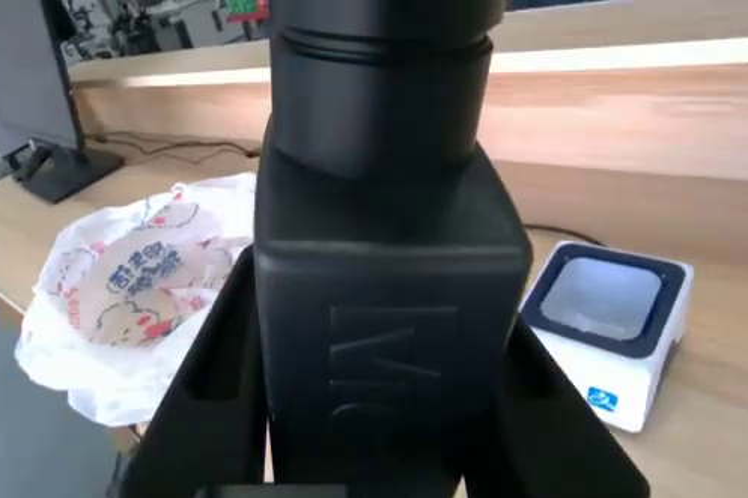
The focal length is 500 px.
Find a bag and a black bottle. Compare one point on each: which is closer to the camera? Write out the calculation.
Bag: at (142, 258), depth: about 64.8 cm
Black bottle: at (392, 249), depth: about 6.2 cm
Compare the depths: 6.2 < 64.8
Closer to the camera: black bottle
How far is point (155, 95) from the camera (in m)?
1.04
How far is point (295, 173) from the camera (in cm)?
7.2
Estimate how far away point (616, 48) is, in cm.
41.0
